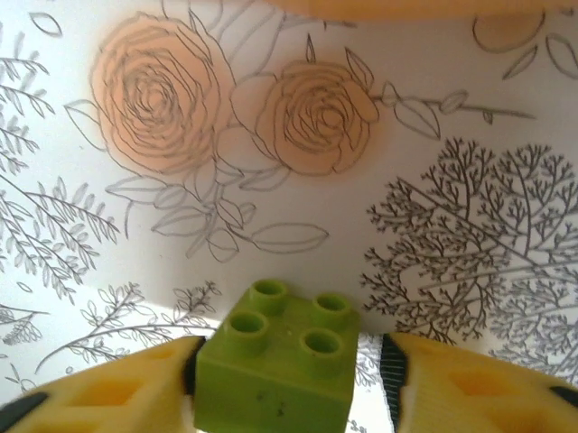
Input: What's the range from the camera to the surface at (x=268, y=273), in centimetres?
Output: 9.6 cm
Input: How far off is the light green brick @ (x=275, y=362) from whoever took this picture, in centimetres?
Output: 7.0 cm
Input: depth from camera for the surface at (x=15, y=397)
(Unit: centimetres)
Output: 13.7 cm
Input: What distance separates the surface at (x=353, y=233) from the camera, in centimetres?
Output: 8.8 cm
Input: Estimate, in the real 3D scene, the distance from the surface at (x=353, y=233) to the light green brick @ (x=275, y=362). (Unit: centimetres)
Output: 3.6 cm
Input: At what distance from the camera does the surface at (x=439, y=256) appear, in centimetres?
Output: 8.5 cm
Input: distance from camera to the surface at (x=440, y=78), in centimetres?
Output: 7.4 cm
